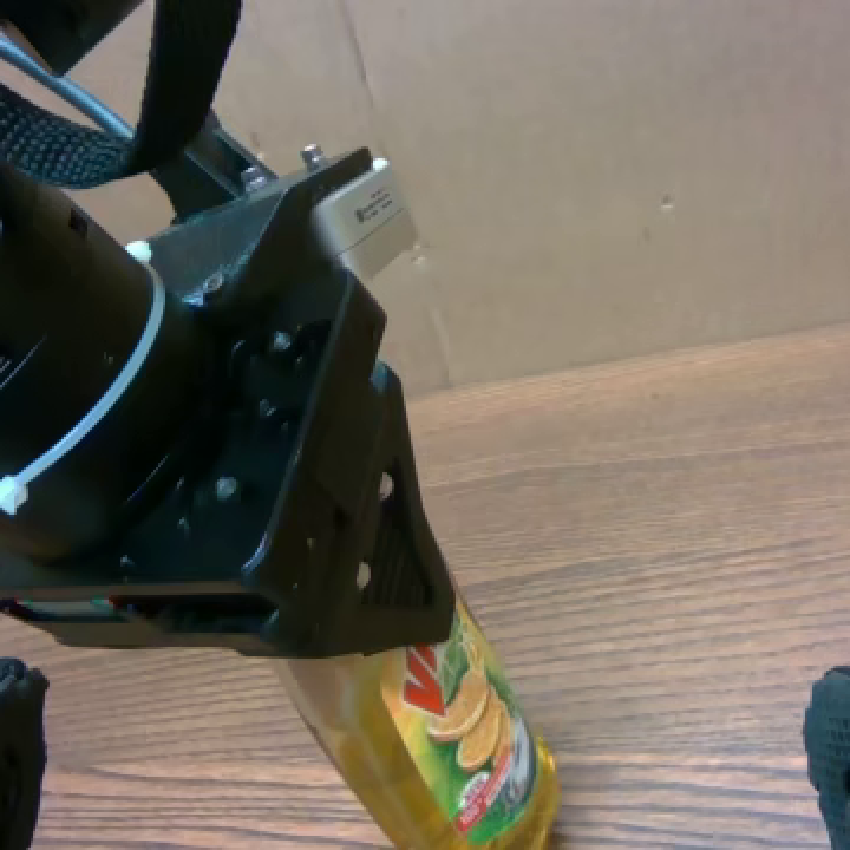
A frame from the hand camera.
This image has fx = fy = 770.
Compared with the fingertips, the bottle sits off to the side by 0.2 cm left.
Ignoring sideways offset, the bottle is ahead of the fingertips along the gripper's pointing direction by 7.6 cm.
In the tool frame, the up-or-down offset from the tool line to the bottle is 9.0 cm down.
